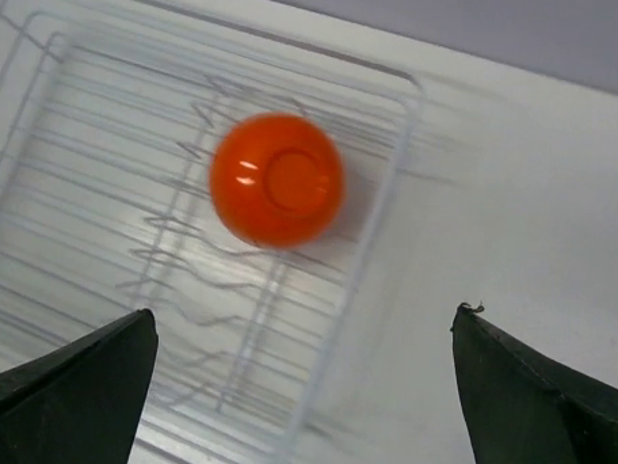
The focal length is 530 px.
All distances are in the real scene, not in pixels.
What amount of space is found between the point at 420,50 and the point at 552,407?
463 millimetres

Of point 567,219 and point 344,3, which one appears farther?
point 344,3

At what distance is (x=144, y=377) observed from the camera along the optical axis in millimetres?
139

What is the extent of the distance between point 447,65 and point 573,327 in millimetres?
255

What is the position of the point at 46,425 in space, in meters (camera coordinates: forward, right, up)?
(0.091, -0.045, -0.033)

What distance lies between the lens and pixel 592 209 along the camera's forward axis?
0.444m

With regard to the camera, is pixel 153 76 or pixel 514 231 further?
pixel 153 76

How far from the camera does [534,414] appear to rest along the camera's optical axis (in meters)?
0.089

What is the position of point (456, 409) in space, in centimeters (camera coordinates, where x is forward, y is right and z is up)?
(43.0, 12.1, -14.6)

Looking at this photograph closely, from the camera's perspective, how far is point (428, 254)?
0.458 metres

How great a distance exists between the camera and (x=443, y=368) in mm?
438

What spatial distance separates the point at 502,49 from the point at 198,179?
29.5 cm

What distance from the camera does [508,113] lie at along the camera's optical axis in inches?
18.56

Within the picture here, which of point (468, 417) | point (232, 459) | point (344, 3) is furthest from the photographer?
point (344, 3)

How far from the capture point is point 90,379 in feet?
0.353

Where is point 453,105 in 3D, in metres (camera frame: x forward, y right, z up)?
(0.481, 0.130, 0.114)

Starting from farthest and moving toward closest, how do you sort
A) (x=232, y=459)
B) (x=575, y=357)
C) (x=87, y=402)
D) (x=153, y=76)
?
1. (x=153, y=76)
2. (x=232, y=459)
3. (x=575, y=357)
4. (x=87, y=402)

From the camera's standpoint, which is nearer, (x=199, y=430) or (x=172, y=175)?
(x=199, y=430)

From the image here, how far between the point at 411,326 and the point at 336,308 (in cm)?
6.6

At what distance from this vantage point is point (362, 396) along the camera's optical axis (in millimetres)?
444

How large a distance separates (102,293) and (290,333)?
0.183 metres

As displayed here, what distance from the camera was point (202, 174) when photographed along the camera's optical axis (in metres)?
0.506

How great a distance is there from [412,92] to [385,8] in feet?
0.250
